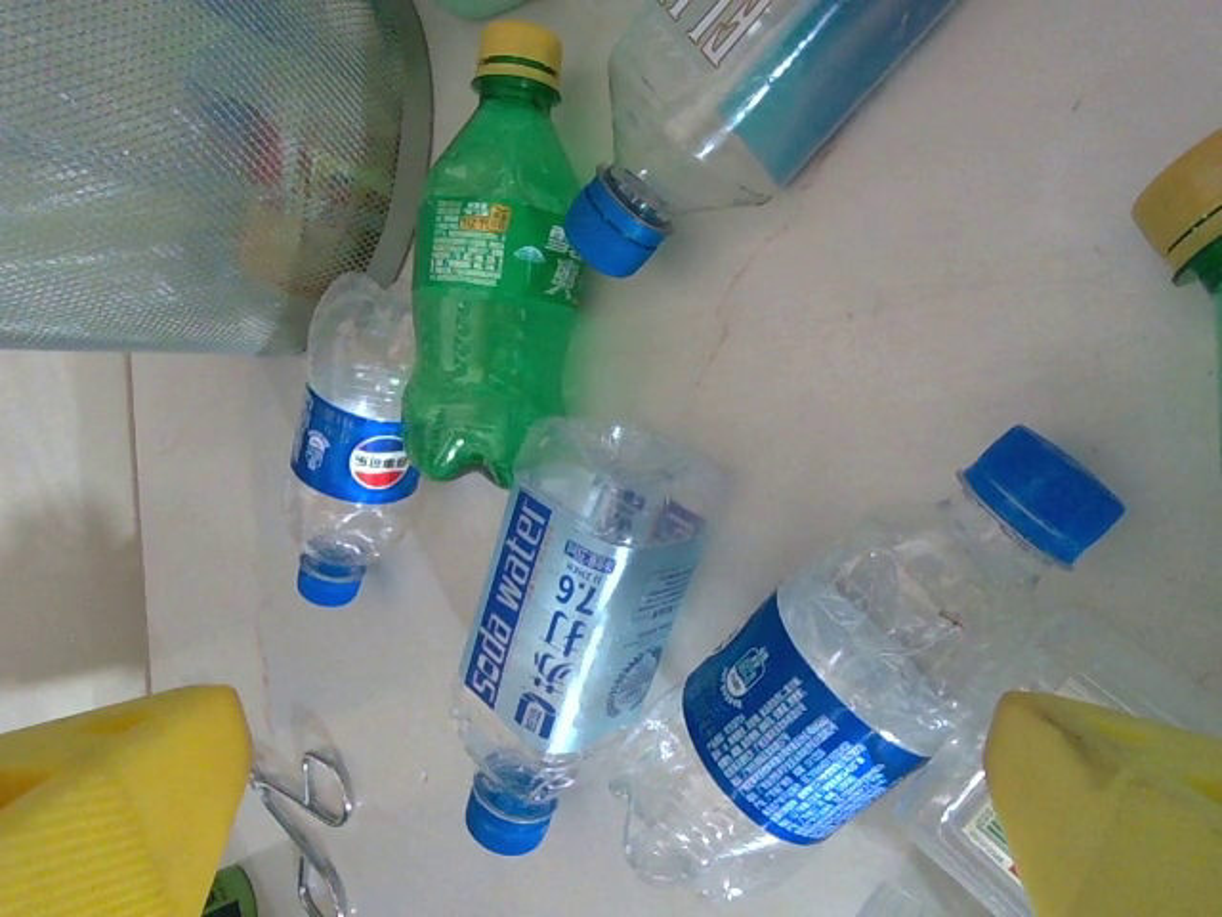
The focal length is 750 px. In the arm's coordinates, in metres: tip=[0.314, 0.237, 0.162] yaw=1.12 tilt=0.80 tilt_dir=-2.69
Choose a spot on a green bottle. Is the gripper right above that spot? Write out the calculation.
Green bottle: at (487, 316)
Where the gripper would land: (894, 604)
Gap right in the picture ~ -0.134 m
Gap up in the picture ~ 0.080 m
Picture right, in the arm's axes = (cos(yaw), sin(yaw)) = (cos(1.12), sin(1.12)) = (0.436, 0.900)
Picture up, in the arm's axes = (-sin(yaw), cos(yaw)) = (-0.900, 0.436)
Move = gap right * picture right + gap up * picture up = -0.134 * (0.436, 0.900) + 0.080 * (-0.900, 0.436) = (-0.130, -0.086) m
New position = tip + move = (0.314, 0.237) + (-0.130, -0.086) = (0.184, 0.151) m
Length of the move = sqrt((-0.130)**2 + (-0.086)**2) = 0.156 m
Lined up (within 0.02 m)? 0.156 >= 0.02, so no
